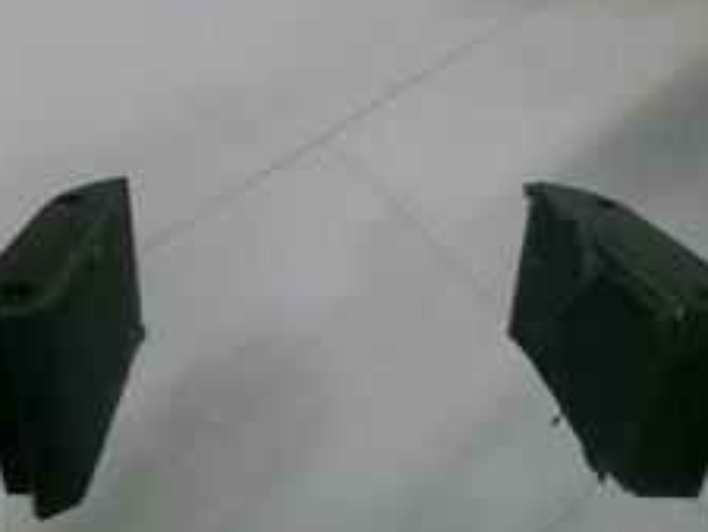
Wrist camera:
how far away is the spot at (303, 262) from the camera in this shot
Answer:
146 mm
how far away is the spot at (505, 344) from the camera in this shot
Answer:
143 mm
how far away is the spot at (690, 237) from the camera in this shot
Answer:
164 mm
